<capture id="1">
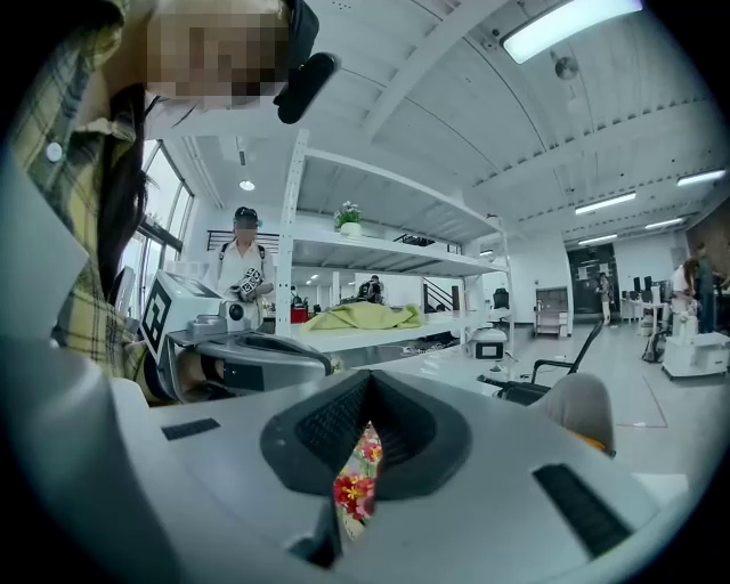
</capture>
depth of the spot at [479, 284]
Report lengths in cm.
181
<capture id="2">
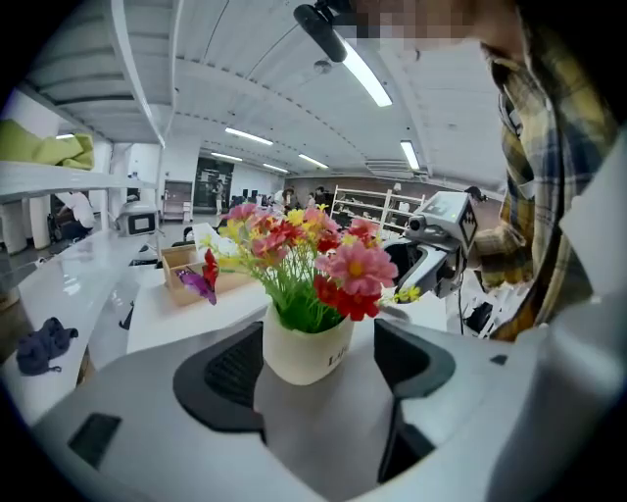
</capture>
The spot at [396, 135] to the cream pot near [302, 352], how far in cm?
368
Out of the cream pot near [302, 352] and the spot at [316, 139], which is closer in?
cream pot near [302, 352]
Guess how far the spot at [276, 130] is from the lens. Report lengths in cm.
305
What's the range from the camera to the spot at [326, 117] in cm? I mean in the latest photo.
229
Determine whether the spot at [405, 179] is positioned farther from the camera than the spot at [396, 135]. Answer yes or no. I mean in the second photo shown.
Yes.
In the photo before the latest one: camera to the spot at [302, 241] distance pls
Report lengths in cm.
62
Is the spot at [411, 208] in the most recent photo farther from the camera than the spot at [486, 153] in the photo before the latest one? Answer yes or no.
Yes.
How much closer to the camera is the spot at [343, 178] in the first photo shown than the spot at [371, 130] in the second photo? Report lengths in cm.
157
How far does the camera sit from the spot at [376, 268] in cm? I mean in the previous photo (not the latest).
140
